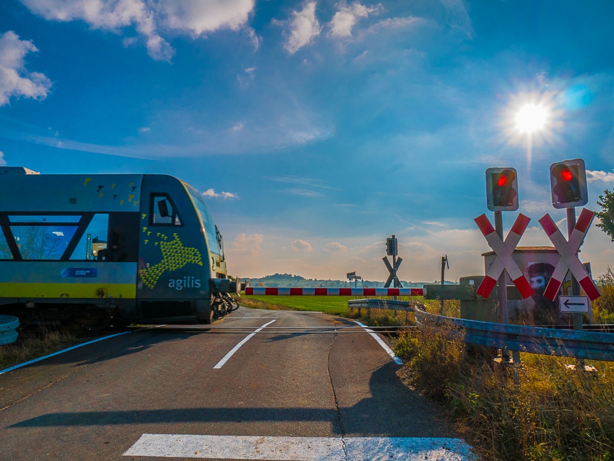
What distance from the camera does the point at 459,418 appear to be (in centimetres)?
423

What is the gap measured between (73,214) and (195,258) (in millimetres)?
3335

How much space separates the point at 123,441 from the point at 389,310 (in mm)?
11229

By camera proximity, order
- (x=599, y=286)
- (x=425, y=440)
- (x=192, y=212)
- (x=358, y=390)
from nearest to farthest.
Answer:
(x=425, y=440), (x=358, y=390), (x=192, y=212), (x=599, y=286)

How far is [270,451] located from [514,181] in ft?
17.0

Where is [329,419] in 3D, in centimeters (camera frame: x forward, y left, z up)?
(443, -25, -209)

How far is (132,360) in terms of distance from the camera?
7.17m

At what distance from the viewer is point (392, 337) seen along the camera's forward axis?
31.7 ft

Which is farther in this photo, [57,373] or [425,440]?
[57,373]

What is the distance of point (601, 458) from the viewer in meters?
3.08

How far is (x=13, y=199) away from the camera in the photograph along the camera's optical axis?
1043 centimetres

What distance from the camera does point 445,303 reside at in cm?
1357

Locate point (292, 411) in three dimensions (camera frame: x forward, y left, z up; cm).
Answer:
(465, 17, -210)

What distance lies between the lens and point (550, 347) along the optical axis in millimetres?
4297

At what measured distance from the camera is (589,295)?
5.54 m

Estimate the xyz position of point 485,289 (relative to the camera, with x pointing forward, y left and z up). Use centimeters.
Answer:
(607, -270, -89)

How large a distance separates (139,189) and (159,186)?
1.68 ft

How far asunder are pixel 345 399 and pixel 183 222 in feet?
22.0

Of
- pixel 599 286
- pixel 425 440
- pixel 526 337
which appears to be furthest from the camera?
pixel 599 286

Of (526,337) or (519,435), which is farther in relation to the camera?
(526,337)

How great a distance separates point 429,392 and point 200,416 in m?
2.86

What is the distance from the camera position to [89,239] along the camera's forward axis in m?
10.1
